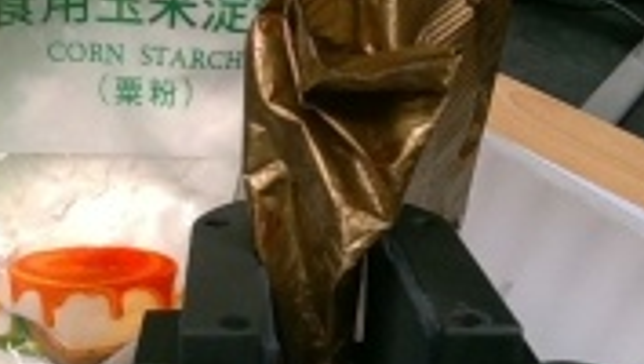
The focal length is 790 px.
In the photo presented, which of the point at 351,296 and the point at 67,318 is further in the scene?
the point at 67,318

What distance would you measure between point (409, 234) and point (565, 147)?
1.020ft

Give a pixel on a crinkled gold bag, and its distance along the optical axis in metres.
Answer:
[391, 12], 0.088 metres

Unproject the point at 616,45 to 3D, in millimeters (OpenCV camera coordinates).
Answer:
(604, -281, 1708)

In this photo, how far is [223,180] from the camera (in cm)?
19.7

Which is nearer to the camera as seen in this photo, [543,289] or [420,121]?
[420,121]

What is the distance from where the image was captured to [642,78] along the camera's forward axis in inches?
62.28

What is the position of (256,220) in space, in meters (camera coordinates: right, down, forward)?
(-0.008, 0.005, 0.092)

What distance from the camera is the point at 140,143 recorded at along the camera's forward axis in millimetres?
191

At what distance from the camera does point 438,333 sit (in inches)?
2.93

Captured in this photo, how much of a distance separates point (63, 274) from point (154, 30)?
62mm

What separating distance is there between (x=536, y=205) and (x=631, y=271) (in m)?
0.027

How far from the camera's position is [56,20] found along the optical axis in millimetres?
177

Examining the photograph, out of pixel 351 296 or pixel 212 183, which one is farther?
pixel 212 183

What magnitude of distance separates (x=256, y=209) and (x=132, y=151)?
4.20 inches

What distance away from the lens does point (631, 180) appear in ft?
1.233

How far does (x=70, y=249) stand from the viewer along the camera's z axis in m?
0.188

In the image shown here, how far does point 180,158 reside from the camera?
0.194 metres
